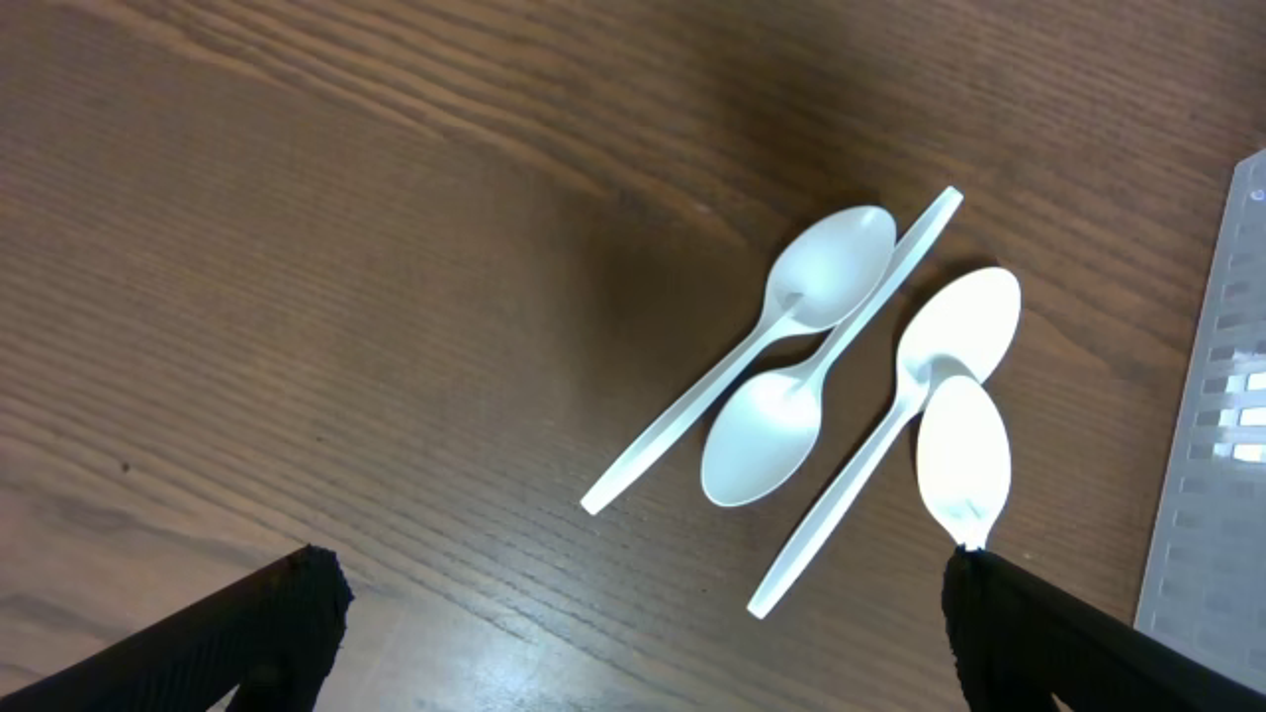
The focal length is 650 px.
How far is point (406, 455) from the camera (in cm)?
25.9
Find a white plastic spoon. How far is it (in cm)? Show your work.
Position in the image: (964, 447)
Edge pixels: (916, 462), (1009, 462)
Span in the image = 1009 - 916 = 93 px
Actual span ~ 3.7 cm
Distance = focal length * actual span / span in the image = 650 * 3.7 / 93 = 25.9 cm
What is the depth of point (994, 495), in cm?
25.1
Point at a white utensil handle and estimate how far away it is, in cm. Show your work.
Position in the image: (823, 517)
Edge pixels: (752, 613), (909, 403)
Span in the image = sqrt((909 - 752)**2 + (613 - 403)**2) = 262 px
Actual span ~ 10.5 cm
Distance = focal length * actual span / span in the image = 650 * 10.5 / 262 = 26.0 cm
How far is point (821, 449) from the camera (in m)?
0.261
